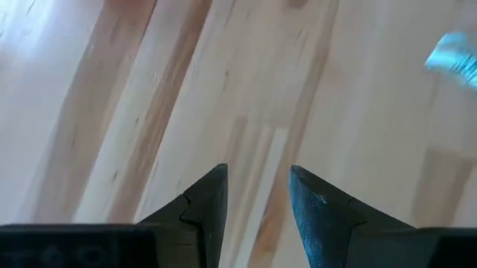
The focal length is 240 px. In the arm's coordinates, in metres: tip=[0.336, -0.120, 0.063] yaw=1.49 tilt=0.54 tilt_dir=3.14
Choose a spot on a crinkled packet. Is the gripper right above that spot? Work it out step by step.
Crinkled packet: at (452, 59)
Spot straight below the gripper: (259, 179)
Offset right in the picture ~ 0.140 m
Offset up in the picture ~ 0.083 m
Picture right, in the arm's axes = (cos(yaw), sin(yaw)) = (cos(1.49), sin(1.49)) = (0.081, 0.997)
Picture up, in the arm's axes = (-sin(yaw), cos(yaw)) = (-0.997, 0.081)
Move = offset right * picture right + offset up * picture up = 0.140 * (0.081, 0.997) + 0.083 * (-0.997, 0.081) = (-0.071, 0.146) m
New position = tip + move = (0.336, -0.120) + (-0.071, 0.146) = (0.265, 0.026) m
Distance to move = sqrt((-0.071)**2 + 0.146**2) = 0.162 m
Lined up (within 0.02 m)? 0.162 >= 0.02, so no
